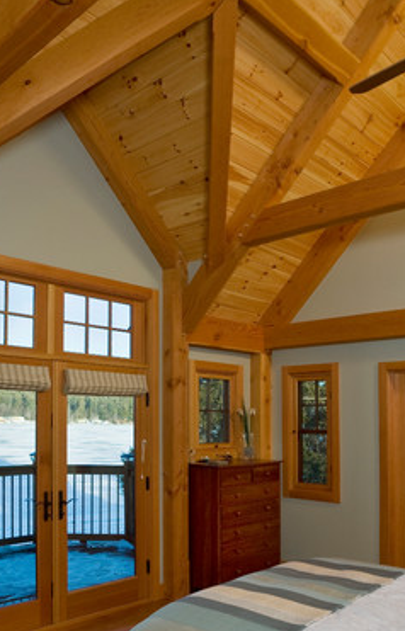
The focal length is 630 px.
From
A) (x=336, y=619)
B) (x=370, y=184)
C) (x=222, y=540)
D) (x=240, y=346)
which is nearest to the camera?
(x=336, y=619)

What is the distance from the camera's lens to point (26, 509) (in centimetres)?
414

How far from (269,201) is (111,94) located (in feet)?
4.44

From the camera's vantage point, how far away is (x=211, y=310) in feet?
18.0

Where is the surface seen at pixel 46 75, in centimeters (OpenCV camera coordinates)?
(-81, -124, 329)

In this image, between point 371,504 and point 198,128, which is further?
point 371,504

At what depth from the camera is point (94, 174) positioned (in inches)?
187

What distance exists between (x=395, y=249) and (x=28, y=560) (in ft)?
12.3

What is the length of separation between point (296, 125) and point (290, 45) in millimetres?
643

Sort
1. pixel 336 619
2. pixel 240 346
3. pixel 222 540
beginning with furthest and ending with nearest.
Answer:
pixel 240 346 > pixel 222 540 > pixel 336 619

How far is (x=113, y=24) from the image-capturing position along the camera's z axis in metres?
3.38

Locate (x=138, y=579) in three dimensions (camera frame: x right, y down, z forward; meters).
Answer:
(-0.49, 2.04, 4.78)

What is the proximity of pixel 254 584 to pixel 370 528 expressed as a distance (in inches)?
107

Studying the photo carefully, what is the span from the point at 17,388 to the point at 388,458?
9.90 feet

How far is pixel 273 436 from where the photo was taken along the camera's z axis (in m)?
6.07

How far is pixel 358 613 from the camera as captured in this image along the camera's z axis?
2490mm

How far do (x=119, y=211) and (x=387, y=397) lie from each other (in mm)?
2659

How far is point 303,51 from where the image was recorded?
12.9ft

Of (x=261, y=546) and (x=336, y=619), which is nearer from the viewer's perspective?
(x=336, y=619)

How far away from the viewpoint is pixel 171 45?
3912mm

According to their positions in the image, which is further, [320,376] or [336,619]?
[320,376]

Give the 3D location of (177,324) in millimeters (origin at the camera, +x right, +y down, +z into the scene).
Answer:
(-201, 72, 5125)

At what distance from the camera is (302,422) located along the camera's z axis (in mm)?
5926
